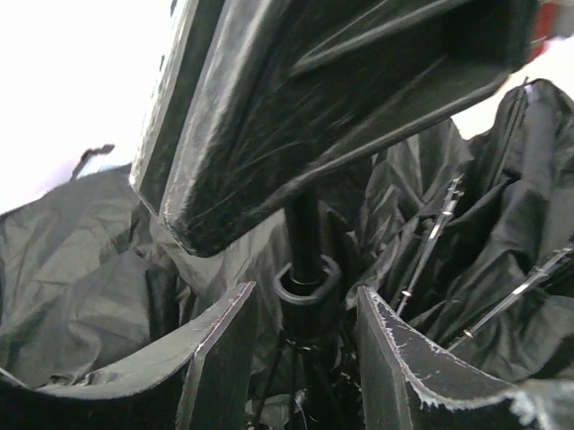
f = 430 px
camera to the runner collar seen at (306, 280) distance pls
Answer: 11.8 cm
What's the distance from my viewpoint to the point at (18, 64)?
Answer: 52.3 cm
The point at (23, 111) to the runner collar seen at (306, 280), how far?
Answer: 54.3 cm
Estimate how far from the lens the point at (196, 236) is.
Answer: 8.3 cm
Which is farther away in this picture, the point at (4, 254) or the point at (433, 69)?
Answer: the point at (4, 254)
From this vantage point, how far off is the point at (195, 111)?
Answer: 7.6 cm
